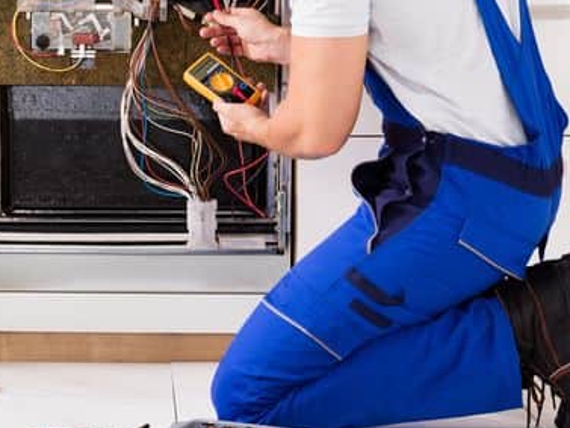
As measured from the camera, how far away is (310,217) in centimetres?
280

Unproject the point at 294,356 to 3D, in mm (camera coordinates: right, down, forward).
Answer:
(13, 217, 2235)

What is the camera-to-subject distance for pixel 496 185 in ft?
7.05

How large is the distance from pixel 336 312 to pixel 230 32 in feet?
2.28

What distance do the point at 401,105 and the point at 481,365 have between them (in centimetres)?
42

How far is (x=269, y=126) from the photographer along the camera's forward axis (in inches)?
86.3

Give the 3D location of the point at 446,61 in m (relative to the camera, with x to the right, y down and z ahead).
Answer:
(0.23, -0.22, 2.11)

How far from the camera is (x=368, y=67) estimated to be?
7.28ft

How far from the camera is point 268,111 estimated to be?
2.77 m

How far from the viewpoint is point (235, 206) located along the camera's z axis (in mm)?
2916

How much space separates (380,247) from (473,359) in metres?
0.23

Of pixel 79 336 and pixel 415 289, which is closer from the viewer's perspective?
pixel 415 289

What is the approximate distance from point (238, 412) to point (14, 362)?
66cm

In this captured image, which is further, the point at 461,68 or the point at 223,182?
the point at 223,182

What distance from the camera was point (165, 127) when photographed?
2.87 m

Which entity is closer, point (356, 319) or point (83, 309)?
point (356, 319)

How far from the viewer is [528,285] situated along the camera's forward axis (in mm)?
2266

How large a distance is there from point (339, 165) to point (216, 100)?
15.3 inches

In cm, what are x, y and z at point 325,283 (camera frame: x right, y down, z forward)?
(6, 11, 222)

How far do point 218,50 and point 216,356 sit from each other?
1.97 feet

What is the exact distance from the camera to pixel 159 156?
9.38ft
